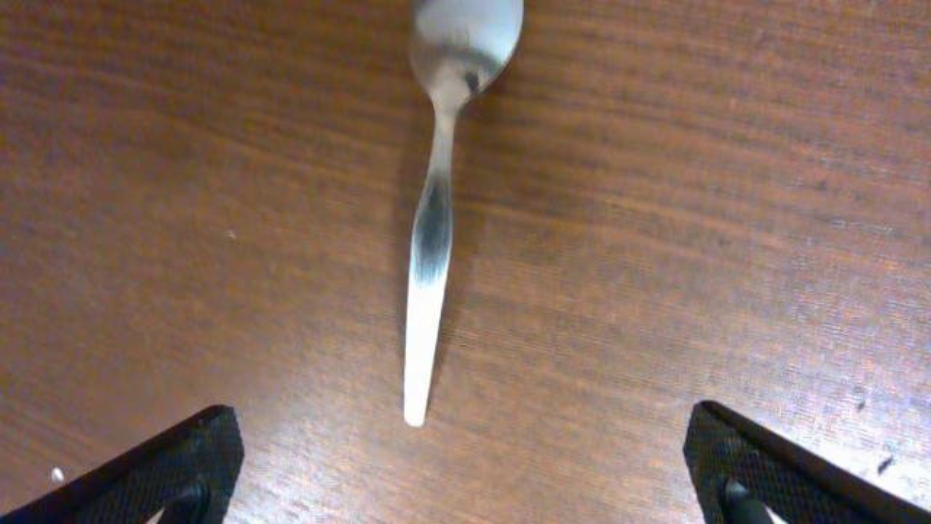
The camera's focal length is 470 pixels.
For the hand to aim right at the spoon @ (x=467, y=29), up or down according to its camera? up
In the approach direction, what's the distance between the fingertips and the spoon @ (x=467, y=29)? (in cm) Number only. 5.8
